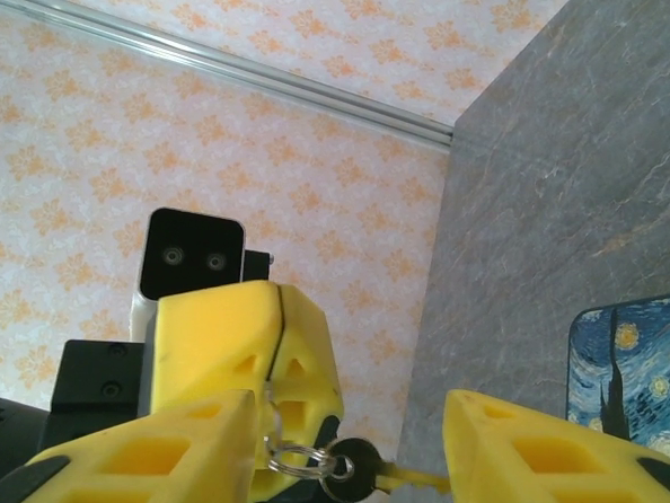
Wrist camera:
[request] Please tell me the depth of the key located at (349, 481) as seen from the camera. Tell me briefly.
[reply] Roughly 15.4 centimeters.
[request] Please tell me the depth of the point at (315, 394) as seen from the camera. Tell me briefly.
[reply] Roughly 11.4 centimeters.
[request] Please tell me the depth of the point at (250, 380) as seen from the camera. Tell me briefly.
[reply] Roughly 10.5 centimeters.
